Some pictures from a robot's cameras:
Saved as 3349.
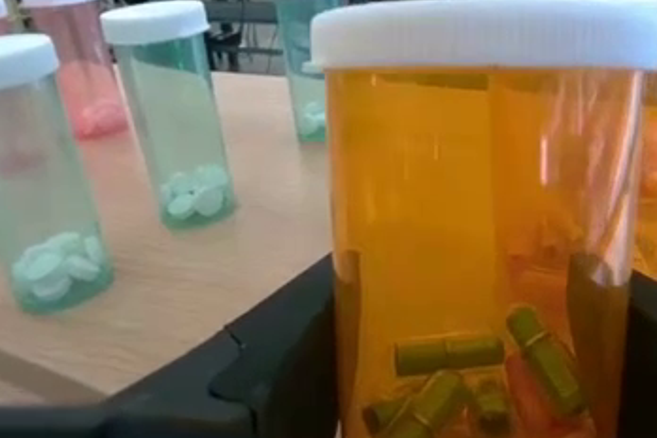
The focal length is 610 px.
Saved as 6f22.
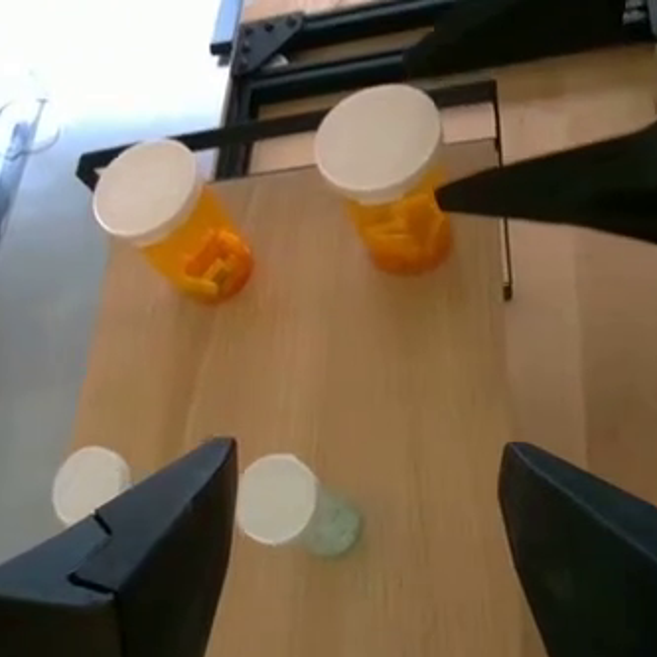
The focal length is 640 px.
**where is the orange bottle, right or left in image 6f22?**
Left.

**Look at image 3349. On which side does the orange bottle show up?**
Right.

